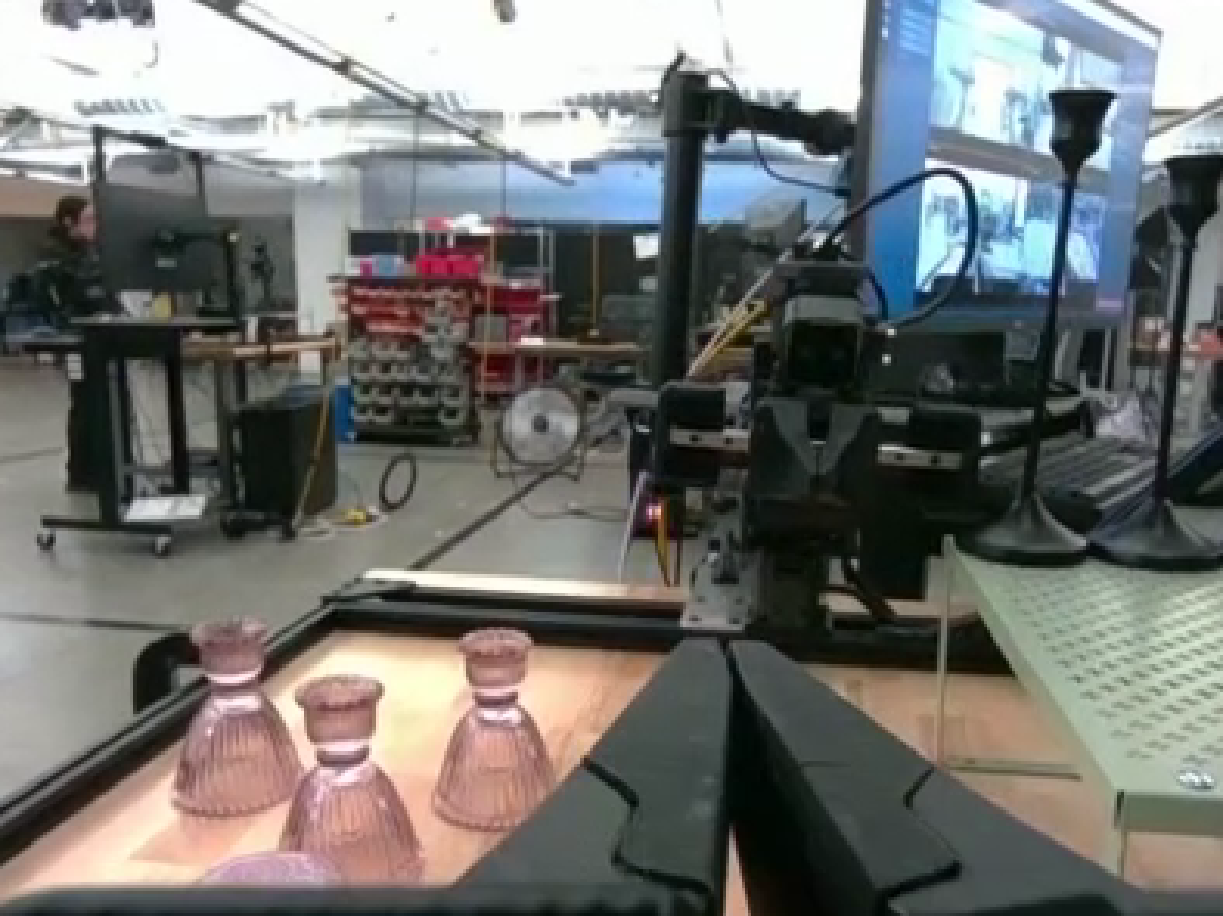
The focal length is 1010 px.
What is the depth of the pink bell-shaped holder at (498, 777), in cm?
50.0
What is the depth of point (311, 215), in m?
5.00
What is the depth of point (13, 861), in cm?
46.7
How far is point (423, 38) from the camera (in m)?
4.74
